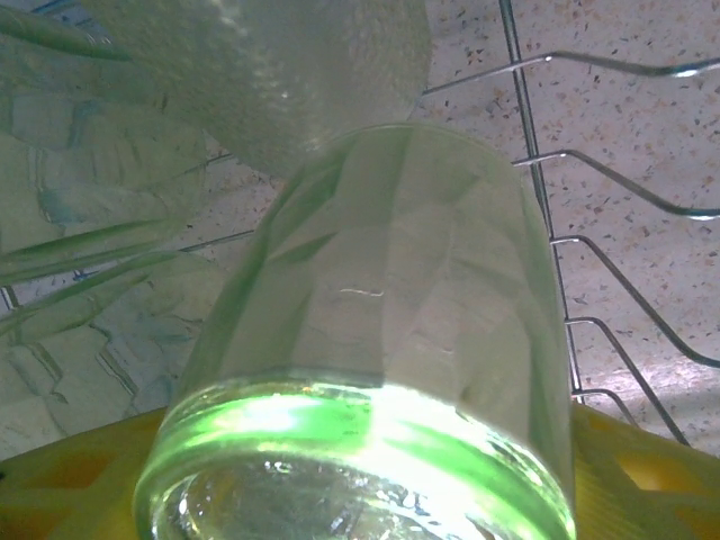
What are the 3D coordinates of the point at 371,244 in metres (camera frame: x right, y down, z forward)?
(0.002, -0.004, 0.071)

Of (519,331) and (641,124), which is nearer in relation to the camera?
(519,331)

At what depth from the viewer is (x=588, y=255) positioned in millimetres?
181

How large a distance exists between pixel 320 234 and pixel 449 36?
135 millimetres

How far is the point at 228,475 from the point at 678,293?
0.629 feet

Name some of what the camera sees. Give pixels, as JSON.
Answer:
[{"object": "see-through green cup", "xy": [393, 315]}]

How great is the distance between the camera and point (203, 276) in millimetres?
206

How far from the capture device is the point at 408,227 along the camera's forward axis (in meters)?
0.07

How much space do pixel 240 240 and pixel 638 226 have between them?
17.0cm

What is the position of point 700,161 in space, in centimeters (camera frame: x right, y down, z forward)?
(13.1, -4.2, 16.7)

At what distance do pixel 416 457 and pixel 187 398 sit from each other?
34mm

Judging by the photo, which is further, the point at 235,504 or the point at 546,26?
the point at 546,26

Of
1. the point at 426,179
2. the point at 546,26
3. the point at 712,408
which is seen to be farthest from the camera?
the point at 712,408

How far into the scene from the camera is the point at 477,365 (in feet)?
0.21

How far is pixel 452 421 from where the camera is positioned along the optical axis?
56mm

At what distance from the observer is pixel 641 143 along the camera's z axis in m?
0.17

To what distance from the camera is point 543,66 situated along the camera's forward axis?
0.17 meters

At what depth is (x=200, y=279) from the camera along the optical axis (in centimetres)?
20.6
